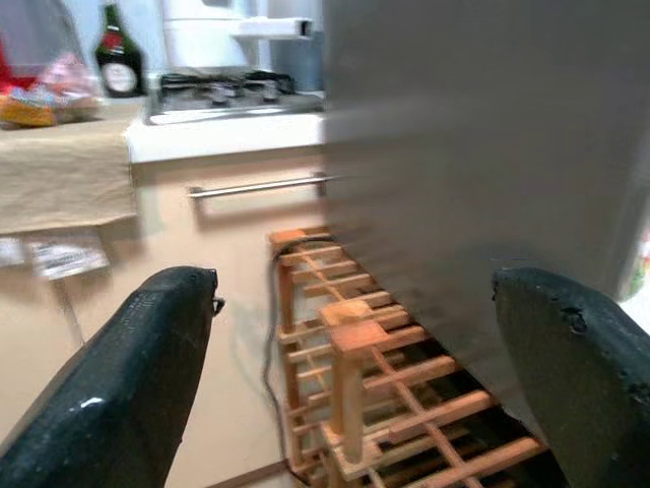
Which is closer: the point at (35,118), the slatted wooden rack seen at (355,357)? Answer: the slatted wooden rack seen at (355,357)
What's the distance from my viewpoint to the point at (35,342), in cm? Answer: 55.7 centimeters
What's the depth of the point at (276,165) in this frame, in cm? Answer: 57.5 centimeters
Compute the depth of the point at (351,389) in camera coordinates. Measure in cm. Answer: 42.2 centimeters
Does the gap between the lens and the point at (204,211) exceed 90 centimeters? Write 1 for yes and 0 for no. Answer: 0
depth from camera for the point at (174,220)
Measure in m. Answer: 0.557 meters
